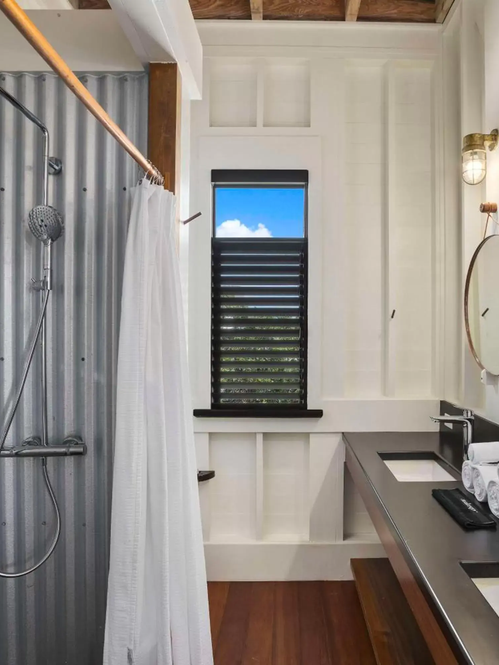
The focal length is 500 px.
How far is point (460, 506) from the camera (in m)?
1.53
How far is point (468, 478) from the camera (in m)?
1.71
